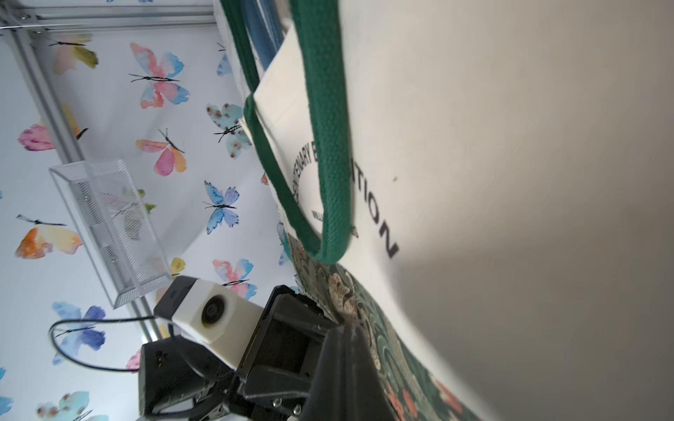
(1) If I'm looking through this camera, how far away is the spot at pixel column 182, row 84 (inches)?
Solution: roughly 24.6 inches
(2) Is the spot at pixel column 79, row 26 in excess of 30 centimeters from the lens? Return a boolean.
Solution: true
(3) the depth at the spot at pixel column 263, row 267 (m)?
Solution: roughly 0.745 meters
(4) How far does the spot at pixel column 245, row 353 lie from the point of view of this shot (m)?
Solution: roughly 0.192 meters
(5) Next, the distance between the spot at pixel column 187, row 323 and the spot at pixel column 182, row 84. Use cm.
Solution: roughly 69.1 centimeters
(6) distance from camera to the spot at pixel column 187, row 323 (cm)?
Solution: roughly 14.4 centimeters
